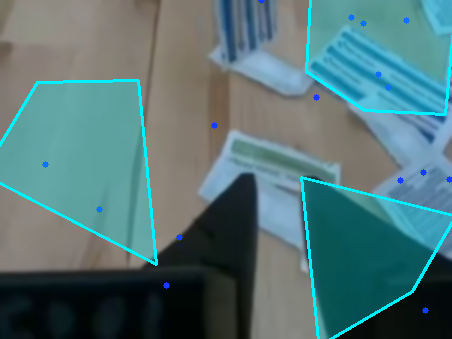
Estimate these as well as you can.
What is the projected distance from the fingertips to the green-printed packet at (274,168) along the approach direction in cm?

Approx. 8.1 centimetres

